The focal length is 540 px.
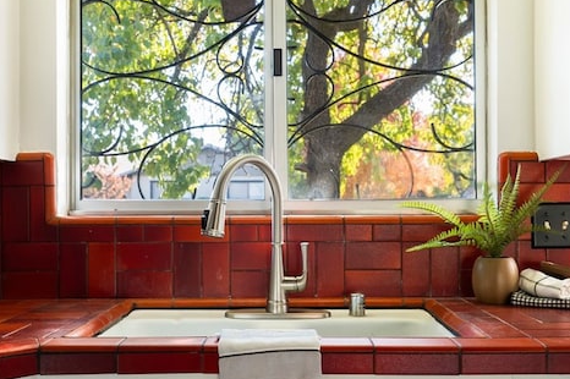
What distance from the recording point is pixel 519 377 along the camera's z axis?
97 cm

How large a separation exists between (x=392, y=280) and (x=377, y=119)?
19.1 inches

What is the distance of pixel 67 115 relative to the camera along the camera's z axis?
5.37 ft

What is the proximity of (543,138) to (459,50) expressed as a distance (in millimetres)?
372

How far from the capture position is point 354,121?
1.63 metres

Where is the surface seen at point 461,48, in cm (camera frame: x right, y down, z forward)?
(54, -43, 165)

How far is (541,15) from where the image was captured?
1507 millimetres

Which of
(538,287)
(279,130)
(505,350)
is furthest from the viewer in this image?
(279,130)

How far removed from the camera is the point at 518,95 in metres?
1.55

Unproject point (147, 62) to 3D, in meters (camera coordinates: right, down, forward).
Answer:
(-0.42, -0.38, 1.65)

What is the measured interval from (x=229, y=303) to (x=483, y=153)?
88 cm

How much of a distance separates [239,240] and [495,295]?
71 centimetres

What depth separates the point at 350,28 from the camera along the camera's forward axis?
1647 millimetres

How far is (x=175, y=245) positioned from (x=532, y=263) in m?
1.02

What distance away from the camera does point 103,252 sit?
1521mm

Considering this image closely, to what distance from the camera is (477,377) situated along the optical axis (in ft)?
3.21

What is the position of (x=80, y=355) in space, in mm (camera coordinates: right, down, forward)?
(-379, 307, 982)

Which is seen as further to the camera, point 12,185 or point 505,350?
point 12,185

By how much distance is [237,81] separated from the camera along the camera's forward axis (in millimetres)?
1644

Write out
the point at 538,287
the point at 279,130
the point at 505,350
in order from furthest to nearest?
1. the point at 279,130
2. the point at 538,287
3. the point at 505,350

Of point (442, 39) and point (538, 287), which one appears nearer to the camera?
point (538, 287)

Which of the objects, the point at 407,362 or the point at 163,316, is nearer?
the point at 407,362

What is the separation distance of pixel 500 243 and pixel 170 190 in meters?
0.95
